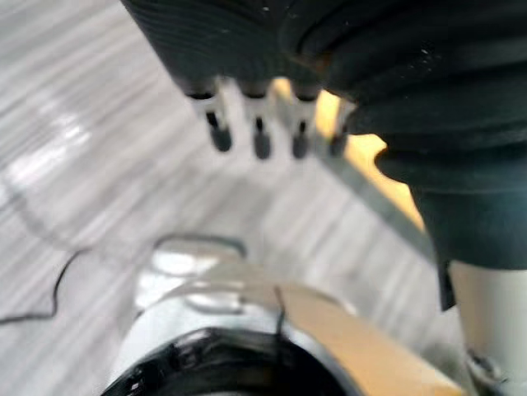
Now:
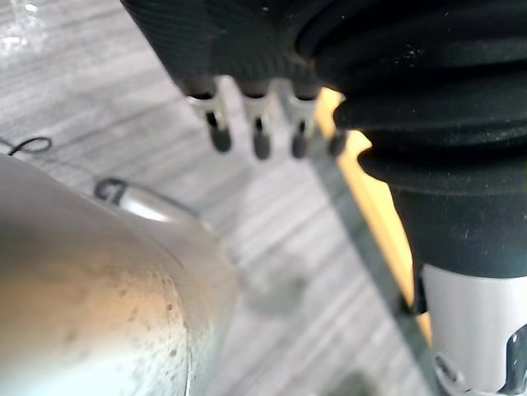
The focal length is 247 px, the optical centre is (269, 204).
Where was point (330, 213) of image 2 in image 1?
[357, 204]
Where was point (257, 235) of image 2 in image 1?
[296, 244]
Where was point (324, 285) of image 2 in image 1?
[373, 271]
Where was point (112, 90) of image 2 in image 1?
[145, 165]
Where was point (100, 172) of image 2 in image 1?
[156, 233]
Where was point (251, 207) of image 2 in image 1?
[283, 221]
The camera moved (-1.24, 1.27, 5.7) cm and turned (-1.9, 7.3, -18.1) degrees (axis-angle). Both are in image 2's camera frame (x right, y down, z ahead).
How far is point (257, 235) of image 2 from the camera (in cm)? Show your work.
Same point in image 1: (296, 244)
Lens distortion: small
Without the rotation = (296, 244) rotated by (1.9, -7.3, 18.1) degrees = (253, 237)
Disparity in x = 253 - 257 = -4 px, too small to triangulate
Depth: about 54.9 cm
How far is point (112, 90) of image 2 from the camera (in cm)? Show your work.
Same point in image 1: (145, 165)
Lens distortion: small
Without the rotation = (145, 165) rotated by (1.9, -7.3, 18.1) degrees = (124, 109)
Disparity in y = 109 - 90 = 19 px
Pixels from centre = 109 - 204 = -95 px
Depth = (focal length * move down - pixels from centre * move ahead) / disparity = (247 * 1.27 - (-95) * 5.7) / 19 = (313.69 - (-541.5)) / 19 = 855.19 / 19 = 45.0 cm
